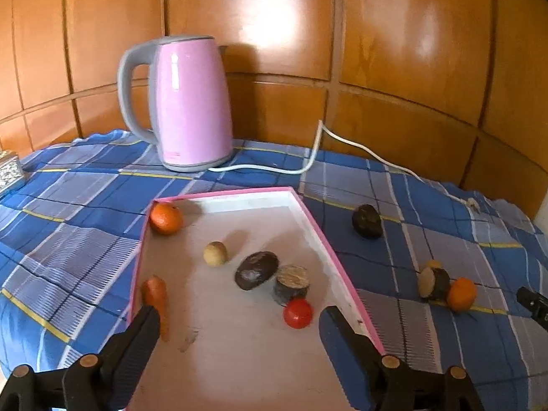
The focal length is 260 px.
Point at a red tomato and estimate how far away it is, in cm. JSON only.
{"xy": [297, 313], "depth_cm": 20.2}
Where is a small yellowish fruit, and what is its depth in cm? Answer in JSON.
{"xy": [215, 253], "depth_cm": 25.9}
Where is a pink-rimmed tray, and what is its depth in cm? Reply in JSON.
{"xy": [303, 240], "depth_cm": 30.0}
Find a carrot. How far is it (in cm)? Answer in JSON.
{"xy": [156, 294], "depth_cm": 21.9}
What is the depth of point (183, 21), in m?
0.431
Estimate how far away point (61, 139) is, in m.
0.740
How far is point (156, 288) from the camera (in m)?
0.222
